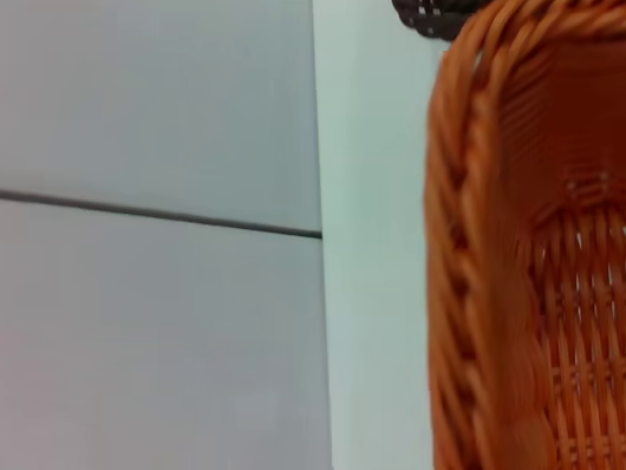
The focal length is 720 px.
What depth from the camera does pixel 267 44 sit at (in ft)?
1.366

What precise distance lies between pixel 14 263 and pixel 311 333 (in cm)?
18.2

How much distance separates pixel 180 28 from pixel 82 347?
0.167 metres

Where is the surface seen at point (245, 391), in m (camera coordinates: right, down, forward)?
(-0.035, 0.081, 0.375)

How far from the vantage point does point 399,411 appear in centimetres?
39.0

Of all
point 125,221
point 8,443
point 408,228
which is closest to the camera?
point 8,443

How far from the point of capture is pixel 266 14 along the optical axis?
0.419 metres

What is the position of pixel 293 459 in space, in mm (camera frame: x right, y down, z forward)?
(-11, 123, 397)

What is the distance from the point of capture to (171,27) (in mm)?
363

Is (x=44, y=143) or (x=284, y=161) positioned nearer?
(x=44, y=143)

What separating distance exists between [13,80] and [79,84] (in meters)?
0.030

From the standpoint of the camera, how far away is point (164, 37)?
14.14 inches

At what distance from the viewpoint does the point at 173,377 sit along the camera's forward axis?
13.44 inches

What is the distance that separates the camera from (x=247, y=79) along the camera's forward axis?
400 mm

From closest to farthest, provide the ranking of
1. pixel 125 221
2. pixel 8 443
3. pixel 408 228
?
pixel 8 443 < pixel 125 221 < pixel 408 228

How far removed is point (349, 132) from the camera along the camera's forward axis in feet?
1.376

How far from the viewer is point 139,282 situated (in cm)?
33.2

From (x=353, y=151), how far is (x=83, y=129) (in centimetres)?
15.9

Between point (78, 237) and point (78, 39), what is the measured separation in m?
0.089

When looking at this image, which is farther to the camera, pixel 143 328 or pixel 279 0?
pixel 279 0

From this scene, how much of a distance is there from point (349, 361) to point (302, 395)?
3.2 centimetres

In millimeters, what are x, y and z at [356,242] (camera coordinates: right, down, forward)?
(25, 4, 414)

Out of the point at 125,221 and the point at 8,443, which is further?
the point at 125,221
